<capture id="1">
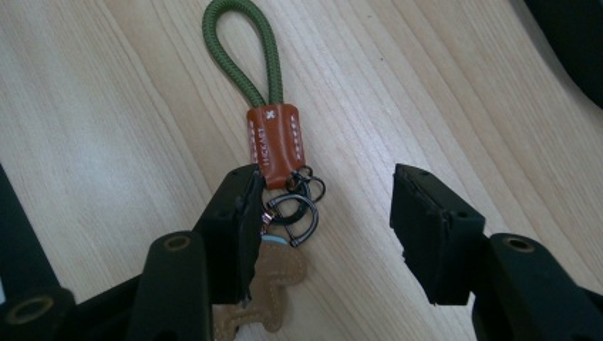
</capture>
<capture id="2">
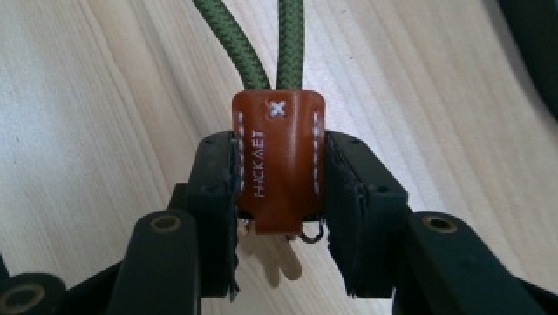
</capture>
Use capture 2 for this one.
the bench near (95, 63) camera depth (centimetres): 18.2
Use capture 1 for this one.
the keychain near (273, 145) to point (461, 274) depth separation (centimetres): 7.5
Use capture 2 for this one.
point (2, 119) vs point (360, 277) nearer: point (360, 277)
